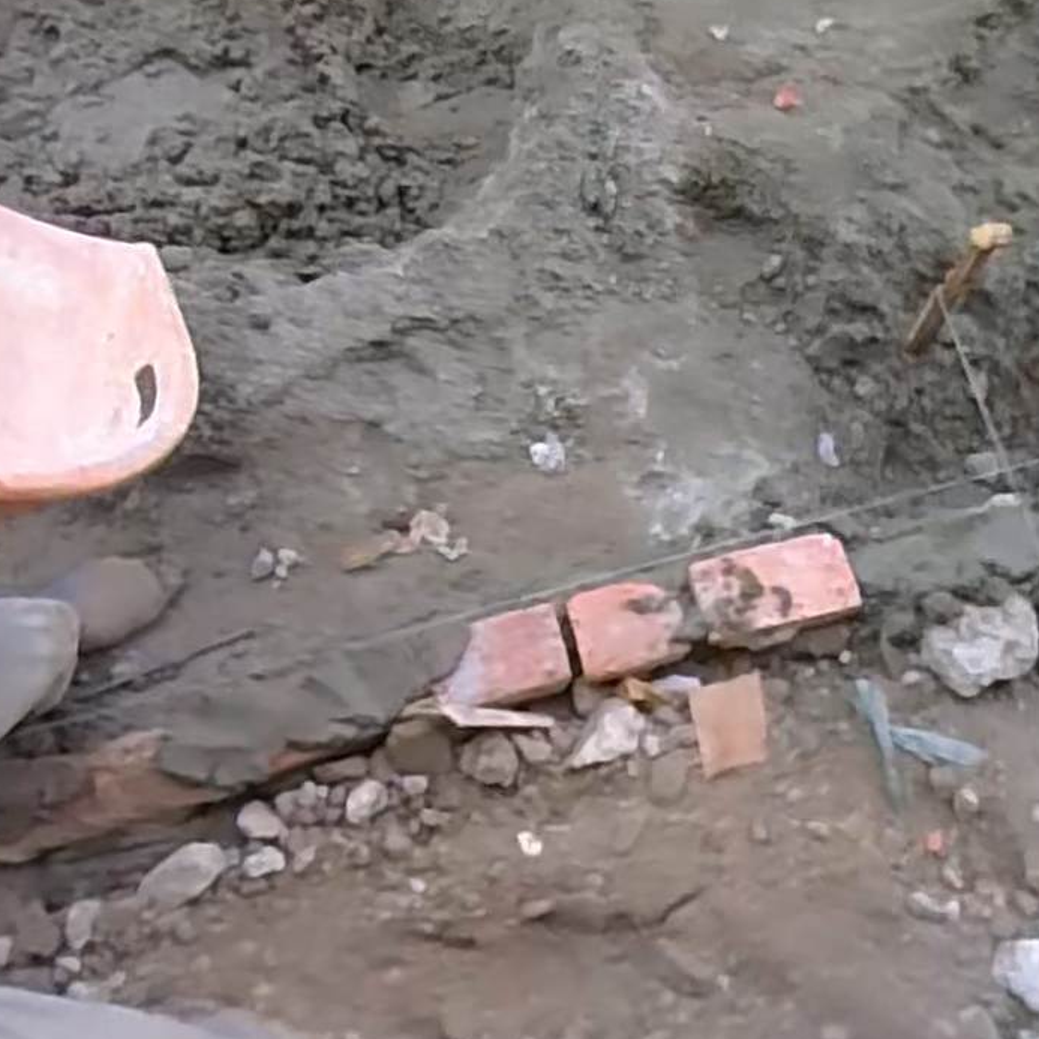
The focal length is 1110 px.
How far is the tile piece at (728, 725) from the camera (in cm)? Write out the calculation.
Edges: (723, 680), (742, 770)
Physical size ~ 9.3 cm
Apparent size = sqrt((742 - 723)**2 + (770 - 680)**2) = 92 px
Distance = focal length * physical size / apparent size = 1110 * 9.3 / 92 = 112.2 cm
